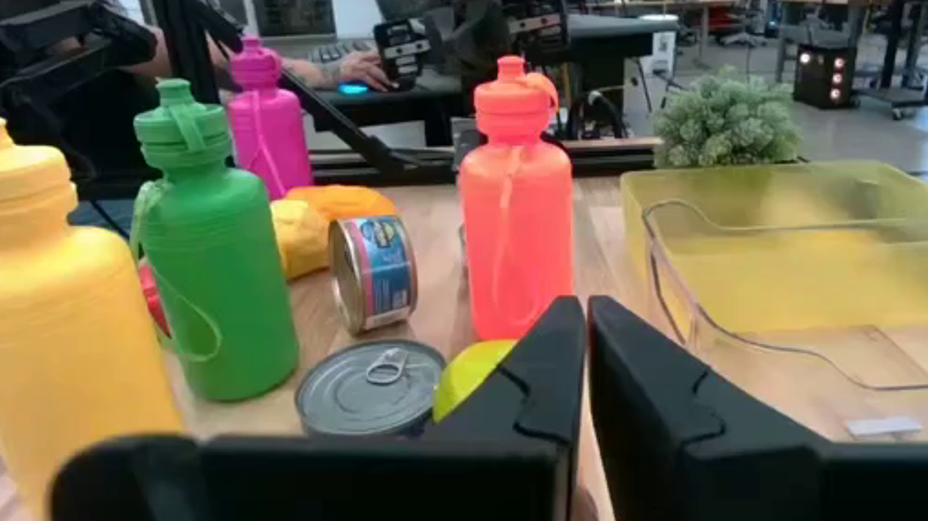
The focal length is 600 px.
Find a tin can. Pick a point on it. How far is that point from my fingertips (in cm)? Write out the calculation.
Where the fingertips would meet: pixel (585, 319), depth ~ 10.9 cm
Tin can: pixel (371, 250), depth ~ 41.1 cm
Forward = object depth - fingertip depth = 41.1 - 10.9 = 30.2 cm
Right of the fingertips ~ -11.9 cm
Down from the fingertips ~ 0.3 cm
Distance = sqrt(forward**2 + right**2 + down**2) = sqrt(30.2**2 + (-11.9)**2 + 0.3**2) = 32.5 cm
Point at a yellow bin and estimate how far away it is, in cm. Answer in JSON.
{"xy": [821, 245], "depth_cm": 39.7}
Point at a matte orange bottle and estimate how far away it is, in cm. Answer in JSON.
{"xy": [50, 339], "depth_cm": 25.2}
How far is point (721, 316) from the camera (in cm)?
41.7
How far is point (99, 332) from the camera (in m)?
0.267
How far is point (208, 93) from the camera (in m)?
0.706
